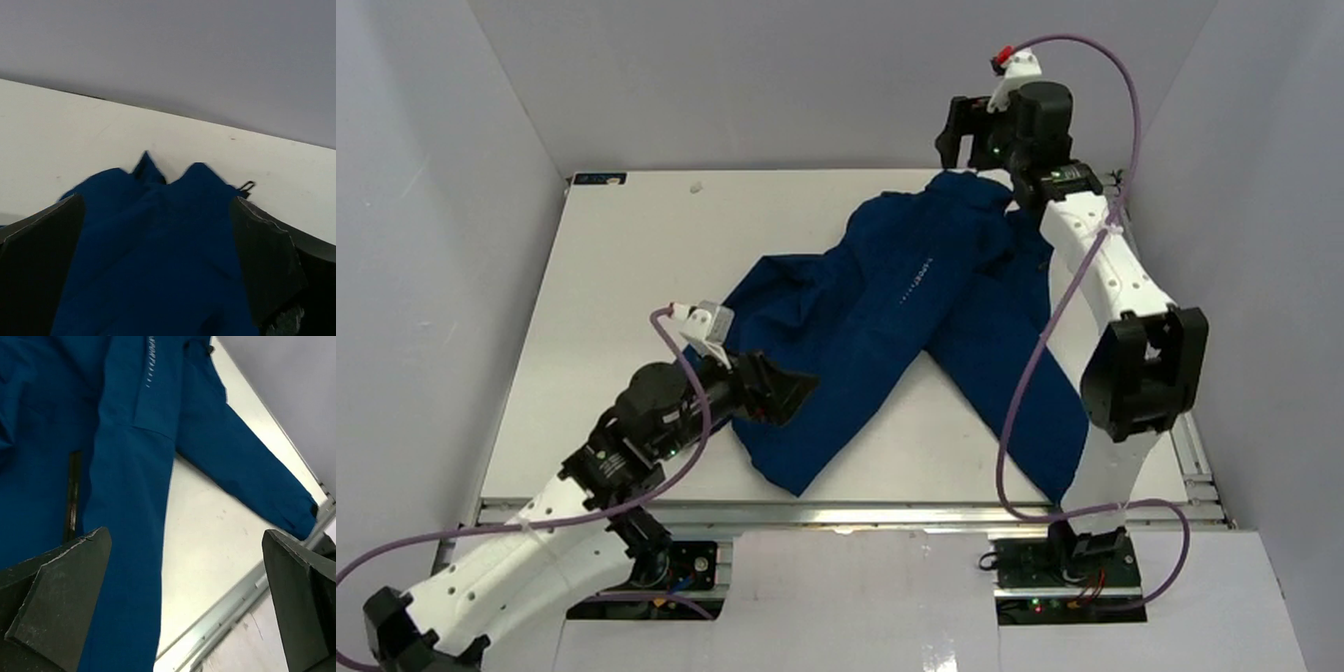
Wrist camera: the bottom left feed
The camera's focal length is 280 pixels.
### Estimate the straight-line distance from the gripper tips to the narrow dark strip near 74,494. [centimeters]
21.5 centimeters.

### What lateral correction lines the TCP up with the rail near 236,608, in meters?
Right by 0.066 meters.

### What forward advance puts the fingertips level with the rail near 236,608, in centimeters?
6.2 centimeters.

